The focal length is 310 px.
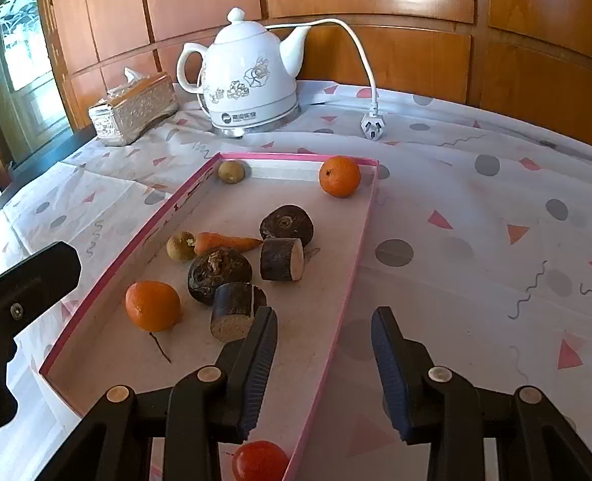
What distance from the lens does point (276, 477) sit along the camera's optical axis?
11.8 centimetres

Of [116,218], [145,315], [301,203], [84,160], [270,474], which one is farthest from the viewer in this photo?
[84,160]

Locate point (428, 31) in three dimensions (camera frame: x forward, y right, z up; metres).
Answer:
(0.367, 0.195, 0.319)

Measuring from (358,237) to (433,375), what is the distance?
18.6cm

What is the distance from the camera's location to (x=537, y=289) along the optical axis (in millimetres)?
196

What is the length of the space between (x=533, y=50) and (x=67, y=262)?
1.810ft

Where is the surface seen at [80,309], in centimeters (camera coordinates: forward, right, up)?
(19.7, -16.8, -5.4)

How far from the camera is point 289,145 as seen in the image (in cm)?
38.5

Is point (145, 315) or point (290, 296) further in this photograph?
point (290, 296)

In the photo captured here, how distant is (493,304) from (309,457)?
0.542 ft

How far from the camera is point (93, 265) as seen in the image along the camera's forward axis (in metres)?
0.280

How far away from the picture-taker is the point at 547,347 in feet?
0.522

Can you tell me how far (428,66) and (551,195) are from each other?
0.279m

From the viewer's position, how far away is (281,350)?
0.628ft

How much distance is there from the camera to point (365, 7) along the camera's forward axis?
388 mm

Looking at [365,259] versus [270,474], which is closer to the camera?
[270,474]

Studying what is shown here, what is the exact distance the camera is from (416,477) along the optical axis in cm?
12.2

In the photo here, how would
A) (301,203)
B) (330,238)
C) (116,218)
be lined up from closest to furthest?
(330,238) < (301,203) < (116,218)

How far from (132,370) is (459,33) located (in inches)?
22.09

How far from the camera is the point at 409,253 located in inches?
9.42

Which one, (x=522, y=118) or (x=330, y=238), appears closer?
(x=330, y=238)

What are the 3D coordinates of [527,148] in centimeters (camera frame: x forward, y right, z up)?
(33.4, 32.1, 12.8)

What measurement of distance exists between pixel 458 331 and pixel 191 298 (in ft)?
0.644
